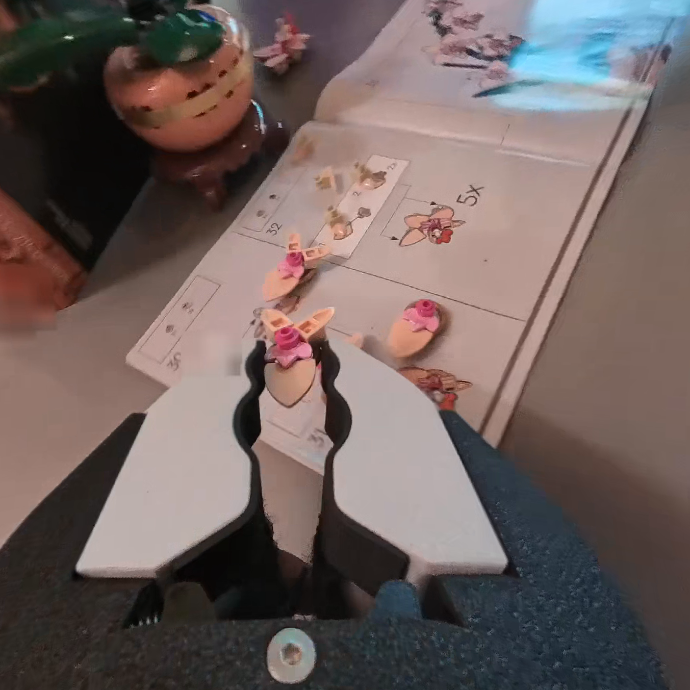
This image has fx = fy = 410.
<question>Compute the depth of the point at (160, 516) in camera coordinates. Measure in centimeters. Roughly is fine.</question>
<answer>Roughly 7 cm.</answer>
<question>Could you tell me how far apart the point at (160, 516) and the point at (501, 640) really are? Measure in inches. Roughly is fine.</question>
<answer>roughly 2 in</answer>
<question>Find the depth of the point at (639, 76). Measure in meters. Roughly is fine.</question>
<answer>0.26 m.</answer>
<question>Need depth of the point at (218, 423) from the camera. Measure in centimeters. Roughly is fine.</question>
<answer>The depth is 9 cm.</answer>
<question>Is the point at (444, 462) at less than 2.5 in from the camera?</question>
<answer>no</answer>
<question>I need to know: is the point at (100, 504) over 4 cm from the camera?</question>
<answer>yes</answer>
